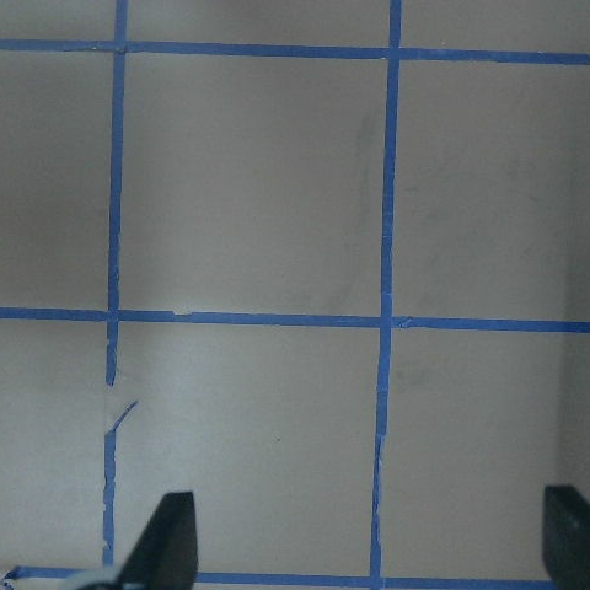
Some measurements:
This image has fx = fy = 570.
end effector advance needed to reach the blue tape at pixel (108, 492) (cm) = 35
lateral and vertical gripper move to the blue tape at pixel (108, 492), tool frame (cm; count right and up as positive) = -21, -16
